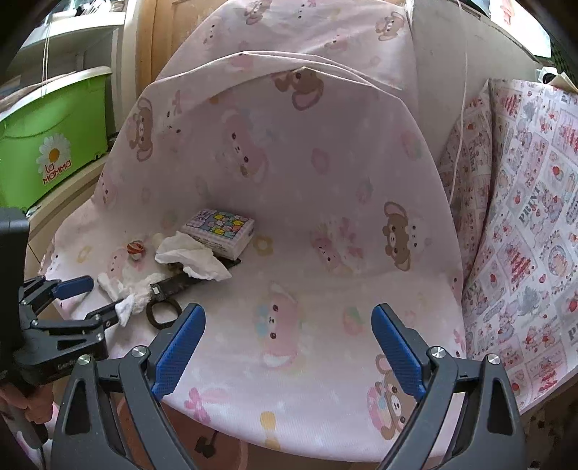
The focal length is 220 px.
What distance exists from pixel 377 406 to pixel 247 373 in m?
0.11

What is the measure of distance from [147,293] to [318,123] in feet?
0.77

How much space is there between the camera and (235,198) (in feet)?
0.85

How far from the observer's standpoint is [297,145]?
8.21 inches

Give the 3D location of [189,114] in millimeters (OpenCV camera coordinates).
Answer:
(-113, -147, 205)

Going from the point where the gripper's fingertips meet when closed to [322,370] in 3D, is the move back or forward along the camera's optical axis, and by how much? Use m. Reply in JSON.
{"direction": "forward", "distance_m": 0.031}

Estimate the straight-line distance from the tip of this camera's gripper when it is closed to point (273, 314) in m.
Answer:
0.08

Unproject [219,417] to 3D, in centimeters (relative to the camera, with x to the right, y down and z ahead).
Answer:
(-5.1, 12.9, 12.1)

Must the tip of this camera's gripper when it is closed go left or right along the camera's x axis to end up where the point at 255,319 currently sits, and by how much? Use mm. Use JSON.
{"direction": "left", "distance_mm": 31}

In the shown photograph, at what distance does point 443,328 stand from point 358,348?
11.0 cm

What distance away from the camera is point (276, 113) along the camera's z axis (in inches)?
7.48

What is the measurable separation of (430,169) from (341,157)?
0.371 feet

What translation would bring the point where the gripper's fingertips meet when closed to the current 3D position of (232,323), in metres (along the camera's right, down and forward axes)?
(-0.052, 0.036, 0.057)

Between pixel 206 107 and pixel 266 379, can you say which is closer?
pixel 266 379

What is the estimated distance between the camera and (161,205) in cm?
28.8

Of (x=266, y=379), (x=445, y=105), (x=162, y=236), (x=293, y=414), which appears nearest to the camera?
(x=293, y=414)

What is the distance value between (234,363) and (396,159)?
260 millimetres

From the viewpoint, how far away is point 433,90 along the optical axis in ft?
0.83

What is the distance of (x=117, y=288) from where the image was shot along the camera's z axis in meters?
0.19

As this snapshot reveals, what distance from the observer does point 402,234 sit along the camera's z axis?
262 millimetres

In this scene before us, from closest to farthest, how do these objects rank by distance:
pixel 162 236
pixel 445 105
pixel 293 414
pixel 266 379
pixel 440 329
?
1. pixel 293 414
2. pixel 266 379
3. pixel 440 329
4. pixel 162 236
5. pixel 445 105

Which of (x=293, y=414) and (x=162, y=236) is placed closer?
(x=293, y=414)

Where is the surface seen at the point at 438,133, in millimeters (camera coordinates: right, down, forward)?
(277, -203, 304)

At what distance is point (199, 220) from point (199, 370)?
16.5 cm

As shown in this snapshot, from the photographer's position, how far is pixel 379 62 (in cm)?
23.3

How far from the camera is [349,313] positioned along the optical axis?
0.670ft

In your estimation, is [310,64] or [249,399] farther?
[310,64]
